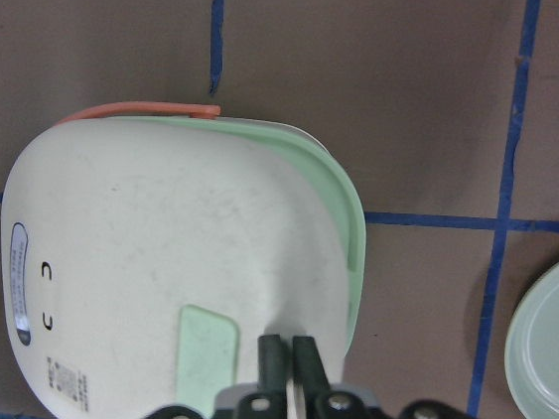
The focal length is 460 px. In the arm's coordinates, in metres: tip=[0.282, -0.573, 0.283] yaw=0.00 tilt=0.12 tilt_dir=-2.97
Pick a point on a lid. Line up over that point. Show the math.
Lid: pixel (537, 336)
Going straight down, the gripper lands at: (289, 334)
Error right in the image ≈ 0.220 m
Error up in the image ≈ -0.103 m
Image right, in the arm's axes = (cos(yaw), sin(yaw)) = (cos(0.00), sin(0.00)) = (1.000, 0.000)
Image up, in the arm's axes = (-sin(yaw), cos(yaw)) = (0.000, 1.000)
Move = error right × image right + error up × image up = 0.220 × (1.000, 0.000) + (-0.103) × (0.000, 1.000) = (0.220, -0.103) m
Goal = tip + move = (0.282, -0.573) + (0.220, -0.103) = (0.502, -0.676) m
Length of the move = √(0.220² + (-0.103)²) = 0.243 m
Already lined up (within 0.02 m)? 0.243 ≥ 0.02, so no
